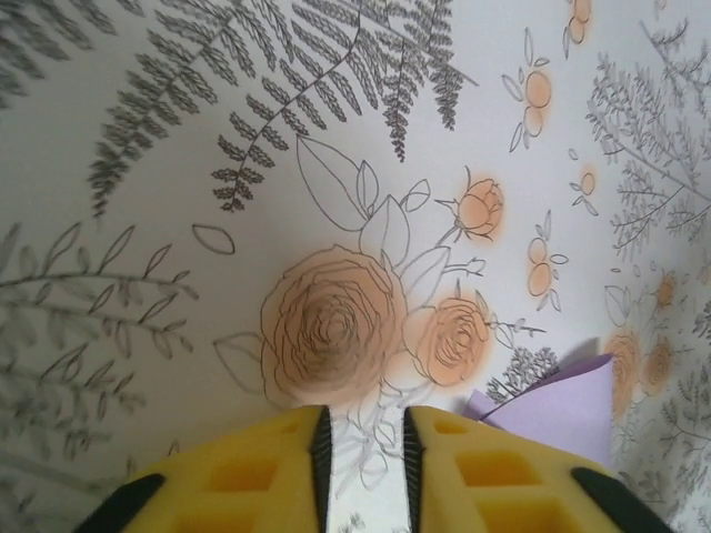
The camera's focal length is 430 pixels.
Operator: Which has the larger distance to the camera, the sheet at pixel (561, 405) or the surface at (127, 315)?
Robot: The sheet at pixel (561, 405).
Operator: Estimate how far from the lens the surface at (603, 333) is. Answer in centimeters.
Robot: 17.7 centimeters.
Operator: How far back from the lens is the surface at (629, 154)? Answer in centimeters.
Robot: 17.3 centimeters.
